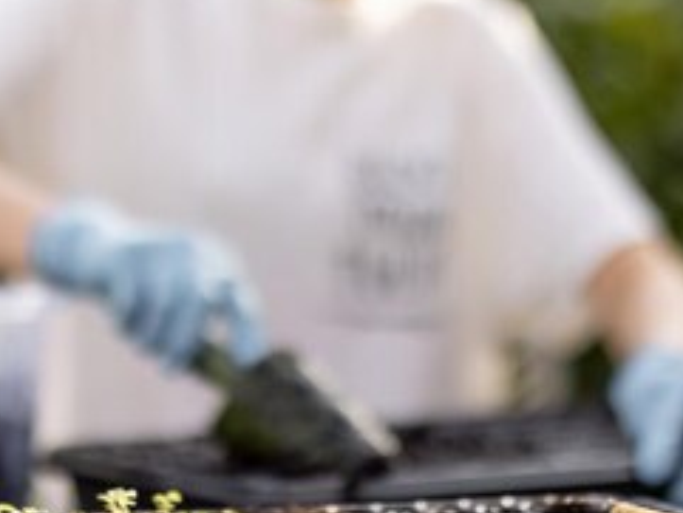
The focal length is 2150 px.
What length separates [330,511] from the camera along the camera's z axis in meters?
1.23

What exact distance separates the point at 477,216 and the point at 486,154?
0.27 feet

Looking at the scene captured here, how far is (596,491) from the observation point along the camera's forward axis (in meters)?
1.62

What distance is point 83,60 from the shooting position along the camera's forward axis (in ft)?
8.19

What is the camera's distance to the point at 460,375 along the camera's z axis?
9.01 ft

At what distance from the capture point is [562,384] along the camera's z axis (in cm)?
369

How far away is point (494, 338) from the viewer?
117 inches

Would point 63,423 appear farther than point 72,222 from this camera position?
Yes

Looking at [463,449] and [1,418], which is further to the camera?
[463,449]

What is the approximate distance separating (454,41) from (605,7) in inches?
42.3

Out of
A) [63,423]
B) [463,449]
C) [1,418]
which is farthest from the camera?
[63,423]

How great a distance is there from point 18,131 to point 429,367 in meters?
0.57

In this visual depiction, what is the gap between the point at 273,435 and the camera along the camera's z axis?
62.1 inches

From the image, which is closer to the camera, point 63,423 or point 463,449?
point 463,449

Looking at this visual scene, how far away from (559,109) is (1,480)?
135cm

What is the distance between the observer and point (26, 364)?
60.8 inches

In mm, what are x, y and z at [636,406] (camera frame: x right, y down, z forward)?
(252, 128, 1840)

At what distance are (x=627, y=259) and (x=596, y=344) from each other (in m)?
1.15

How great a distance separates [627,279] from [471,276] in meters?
0.25

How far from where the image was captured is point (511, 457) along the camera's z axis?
5.77 ft

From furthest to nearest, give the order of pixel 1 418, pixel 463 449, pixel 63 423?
pixel 63 423 > pixel 463 449 > pixel 1 418

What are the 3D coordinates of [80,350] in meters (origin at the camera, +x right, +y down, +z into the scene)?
(-0.31, 0.11, 2.55)

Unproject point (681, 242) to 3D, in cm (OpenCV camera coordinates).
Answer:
(59, -2, 370)
